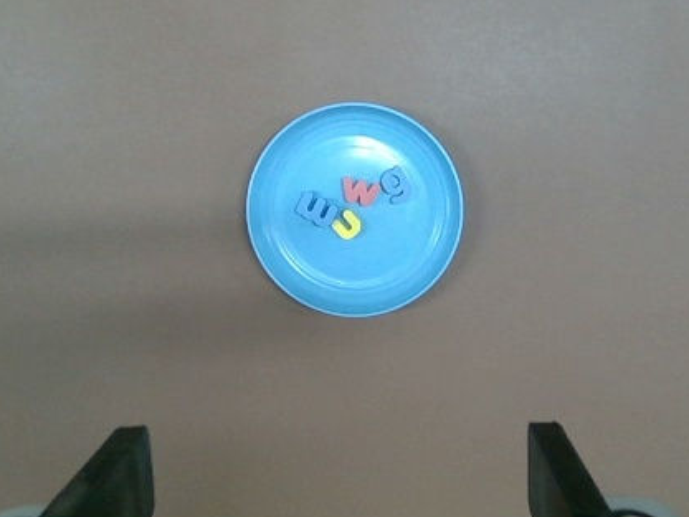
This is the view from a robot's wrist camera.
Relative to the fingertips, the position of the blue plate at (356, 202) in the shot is higher.
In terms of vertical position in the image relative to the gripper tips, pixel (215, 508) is further down.
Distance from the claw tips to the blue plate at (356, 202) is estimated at 43.7 cm.
